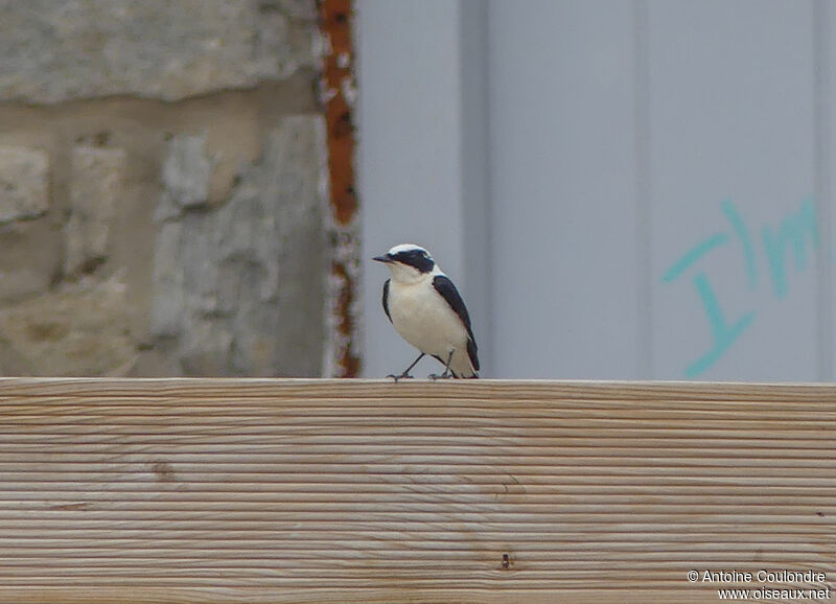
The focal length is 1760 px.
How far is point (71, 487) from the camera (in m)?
0.93
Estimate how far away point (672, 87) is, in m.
1.47
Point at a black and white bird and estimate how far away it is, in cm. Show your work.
Pixel: (428, 311)
Edges: (394, 247), (464, 376)
Span in the image = √((464 − 394)² + (376 − 247)²) = 147 px
Physical span ≈ 12.5 cm
Distance from the camera = focal length × physical span ÷ span in the image = 1760 × 12.5 ÷ 147 = 149.7 cm
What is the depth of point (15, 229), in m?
1.36
